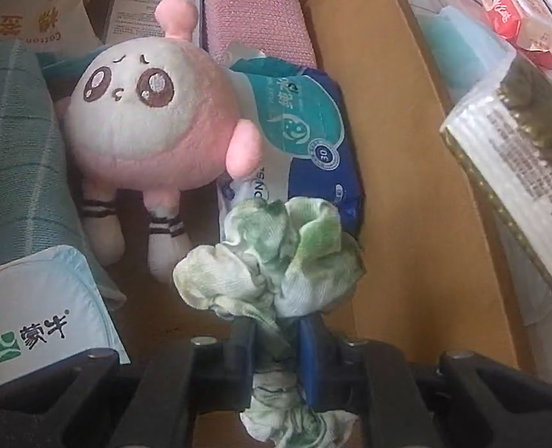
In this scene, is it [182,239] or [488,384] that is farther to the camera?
[182,239]

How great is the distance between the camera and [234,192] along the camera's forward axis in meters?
0.251

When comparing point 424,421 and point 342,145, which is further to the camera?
point 342,145

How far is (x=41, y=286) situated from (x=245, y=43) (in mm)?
225

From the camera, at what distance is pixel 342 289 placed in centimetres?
12.6

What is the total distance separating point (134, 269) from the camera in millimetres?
243

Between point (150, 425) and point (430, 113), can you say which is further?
point (430, 113)

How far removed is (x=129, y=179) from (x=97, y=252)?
40 mm

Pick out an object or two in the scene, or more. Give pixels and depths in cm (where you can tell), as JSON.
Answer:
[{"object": "gold-wrapped tissue packet", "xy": [541, 182]}, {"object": "open brown cardboard box", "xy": [374, 41], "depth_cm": 28.2}, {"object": "crumpled green-and-white cloth scrunchie", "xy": [272, 258], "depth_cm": 12.4}, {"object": "round pink plush toy", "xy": [150, 118], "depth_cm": 21.2}]

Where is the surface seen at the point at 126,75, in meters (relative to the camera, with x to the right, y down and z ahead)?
(-0.072, -0.071, 0.214)

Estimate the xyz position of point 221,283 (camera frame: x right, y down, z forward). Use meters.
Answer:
(-0.014, 0.016, 0.126)

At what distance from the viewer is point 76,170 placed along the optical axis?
235 mm

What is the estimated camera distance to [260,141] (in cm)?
23.0

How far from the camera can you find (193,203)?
26.1cm

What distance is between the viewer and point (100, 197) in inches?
9.41

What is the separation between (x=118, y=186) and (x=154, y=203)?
0.070 feet

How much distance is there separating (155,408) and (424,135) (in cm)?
20.2

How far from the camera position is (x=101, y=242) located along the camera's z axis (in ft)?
0.756
